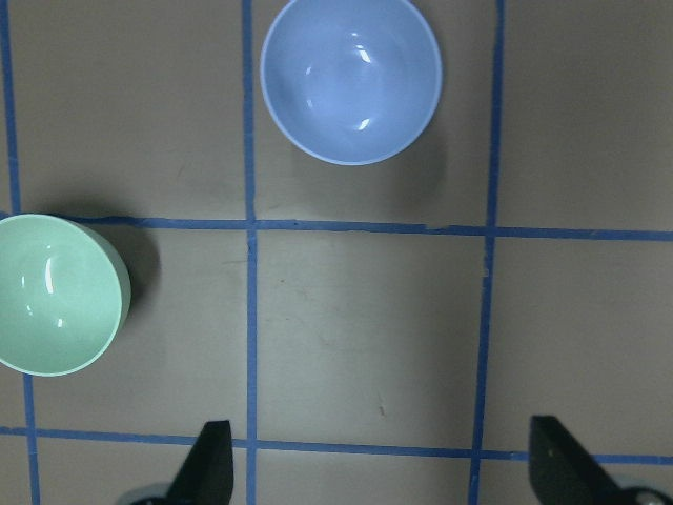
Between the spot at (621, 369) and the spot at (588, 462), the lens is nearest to the spot at (588, 462).
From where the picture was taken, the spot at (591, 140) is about 48 centimetres away.
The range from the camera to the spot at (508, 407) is 52 centimetres.
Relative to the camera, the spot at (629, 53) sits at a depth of 46 centimetres.
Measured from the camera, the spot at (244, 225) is 50 centimetres away.
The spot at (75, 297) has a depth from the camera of 50 centimetres.
